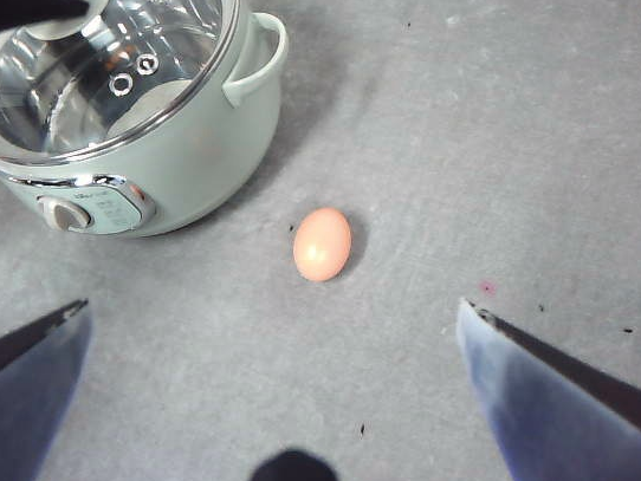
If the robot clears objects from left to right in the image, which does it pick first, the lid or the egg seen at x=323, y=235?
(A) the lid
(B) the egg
A
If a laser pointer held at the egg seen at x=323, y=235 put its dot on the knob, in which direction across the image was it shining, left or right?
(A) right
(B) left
B
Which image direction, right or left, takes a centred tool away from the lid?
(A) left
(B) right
B
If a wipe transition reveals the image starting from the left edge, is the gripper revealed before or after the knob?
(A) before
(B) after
B
